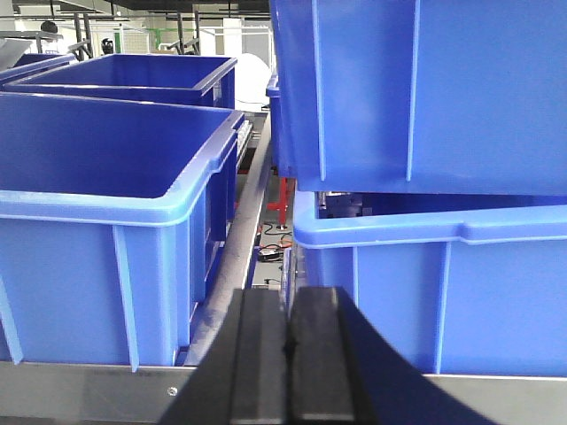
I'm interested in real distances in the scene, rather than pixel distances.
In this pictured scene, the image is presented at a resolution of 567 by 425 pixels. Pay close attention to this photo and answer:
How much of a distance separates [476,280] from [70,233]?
29.6cm

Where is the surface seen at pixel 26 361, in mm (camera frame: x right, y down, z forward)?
(-207, 133, 357)

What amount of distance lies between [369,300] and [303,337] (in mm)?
265

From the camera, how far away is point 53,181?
66.4cm

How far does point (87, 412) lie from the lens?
386 millimetres

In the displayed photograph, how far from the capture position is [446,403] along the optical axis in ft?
0.229

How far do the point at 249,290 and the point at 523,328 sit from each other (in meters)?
0.320

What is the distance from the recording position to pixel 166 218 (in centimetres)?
30.0

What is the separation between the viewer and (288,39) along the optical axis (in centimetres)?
31.0

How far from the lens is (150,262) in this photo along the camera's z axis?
12.64 inches

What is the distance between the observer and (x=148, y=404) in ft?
1.245

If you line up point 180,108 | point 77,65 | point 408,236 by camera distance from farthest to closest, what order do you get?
point 77,65, point 180,108, point 408,236

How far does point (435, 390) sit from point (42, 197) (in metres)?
0.302

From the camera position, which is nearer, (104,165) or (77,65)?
(104,165)

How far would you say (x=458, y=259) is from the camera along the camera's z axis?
319mm

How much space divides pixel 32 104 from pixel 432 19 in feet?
1.823

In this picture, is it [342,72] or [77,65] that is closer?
[342,72]

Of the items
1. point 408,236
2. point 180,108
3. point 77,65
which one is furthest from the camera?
point 77,65

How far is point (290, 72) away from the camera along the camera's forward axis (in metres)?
0.319

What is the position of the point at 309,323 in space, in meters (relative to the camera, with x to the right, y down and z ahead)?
(0.006, 0.028, 0.096)

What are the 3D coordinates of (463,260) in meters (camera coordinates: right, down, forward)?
(0.130, 0.046, 0.319)

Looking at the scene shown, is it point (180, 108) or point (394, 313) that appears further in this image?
point (180, 108)

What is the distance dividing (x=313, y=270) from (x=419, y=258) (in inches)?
3.10
